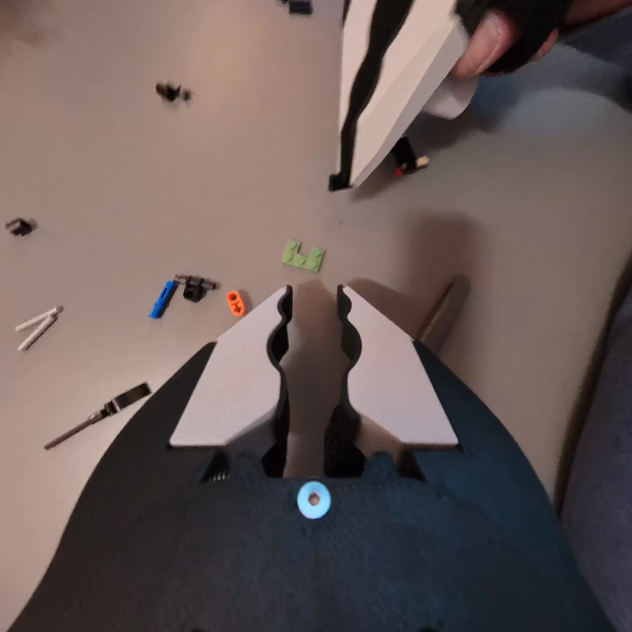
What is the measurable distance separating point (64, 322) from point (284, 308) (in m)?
0.140

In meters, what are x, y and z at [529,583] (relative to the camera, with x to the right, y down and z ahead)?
(0.032, 0.040, 0.040)

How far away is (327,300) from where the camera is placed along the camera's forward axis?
16.8cm

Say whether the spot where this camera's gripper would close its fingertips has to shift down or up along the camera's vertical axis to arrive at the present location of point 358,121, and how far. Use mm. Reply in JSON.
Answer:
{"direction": "up", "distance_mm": 73}

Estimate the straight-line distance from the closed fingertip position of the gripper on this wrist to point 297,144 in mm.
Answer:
104

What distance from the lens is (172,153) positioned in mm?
171

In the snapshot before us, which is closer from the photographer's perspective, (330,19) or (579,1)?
(579,1)

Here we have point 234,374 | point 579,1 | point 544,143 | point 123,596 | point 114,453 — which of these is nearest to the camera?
point 123,596

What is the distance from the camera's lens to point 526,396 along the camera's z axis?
16.9 centimetres

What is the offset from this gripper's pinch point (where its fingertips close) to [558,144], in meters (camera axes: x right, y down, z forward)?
(0.174, -0.108, 0.039)

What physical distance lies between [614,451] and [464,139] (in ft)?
0.675

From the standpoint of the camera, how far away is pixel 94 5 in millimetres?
178

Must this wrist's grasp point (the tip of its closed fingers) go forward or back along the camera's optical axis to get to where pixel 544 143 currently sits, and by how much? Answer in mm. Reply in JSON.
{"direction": "forward", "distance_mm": 38}

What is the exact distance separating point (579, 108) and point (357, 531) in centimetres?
30.4

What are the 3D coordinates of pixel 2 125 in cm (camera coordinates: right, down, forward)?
(-19.6, -11.9, 16.6)

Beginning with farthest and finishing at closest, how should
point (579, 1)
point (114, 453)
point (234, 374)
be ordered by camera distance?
point (579, 1) > point (234, 374) > point (114, 453)

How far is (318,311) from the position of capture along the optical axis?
167 millimetres

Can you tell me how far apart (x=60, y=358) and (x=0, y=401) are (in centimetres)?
3.8

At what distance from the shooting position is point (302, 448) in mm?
157

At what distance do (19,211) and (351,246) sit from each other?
0.204 meters

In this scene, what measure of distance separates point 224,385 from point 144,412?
21 mm

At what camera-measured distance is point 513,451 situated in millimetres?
61

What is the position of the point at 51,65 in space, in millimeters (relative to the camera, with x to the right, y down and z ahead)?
(-172, -163, 172)

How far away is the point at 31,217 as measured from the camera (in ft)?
0.529

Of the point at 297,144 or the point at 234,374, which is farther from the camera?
the point at 297,144

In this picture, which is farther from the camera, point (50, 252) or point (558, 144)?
point (558, 144)

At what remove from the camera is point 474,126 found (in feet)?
0.616
